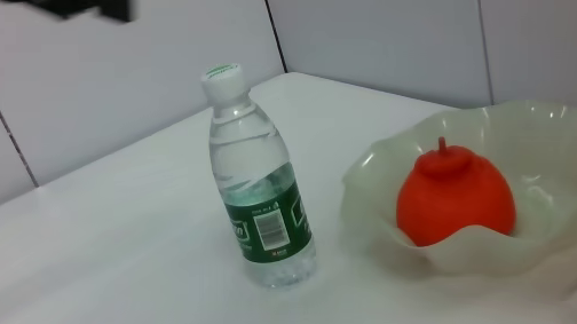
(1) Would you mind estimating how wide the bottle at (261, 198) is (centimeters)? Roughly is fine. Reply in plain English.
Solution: The bottle at (261, 198) is approximately 6 cm in width.
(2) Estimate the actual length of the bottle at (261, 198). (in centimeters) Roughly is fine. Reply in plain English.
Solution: Taking its longest dimension, the bottle at (261, 198) measures about 18 cm.
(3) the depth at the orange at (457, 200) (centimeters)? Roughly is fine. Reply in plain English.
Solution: The depth of the orange at (457, 200) is 51 cm.
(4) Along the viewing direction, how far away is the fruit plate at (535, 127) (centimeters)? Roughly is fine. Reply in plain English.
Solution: The camera sees the fruit plate at (535, 127) at a depth of 58 cm.
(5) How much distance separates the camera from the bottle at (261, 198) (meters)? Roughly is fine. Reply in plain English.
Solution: The range from the camera to the bottle at (261, 198) is 0.51 m.
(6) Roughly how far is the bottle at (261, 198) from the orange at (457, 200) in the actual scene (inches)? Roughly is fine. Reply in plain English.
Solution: In the real scene, the bottle at (261, 198) and the orange at (457, 200) are separated by 6 in, point to point.
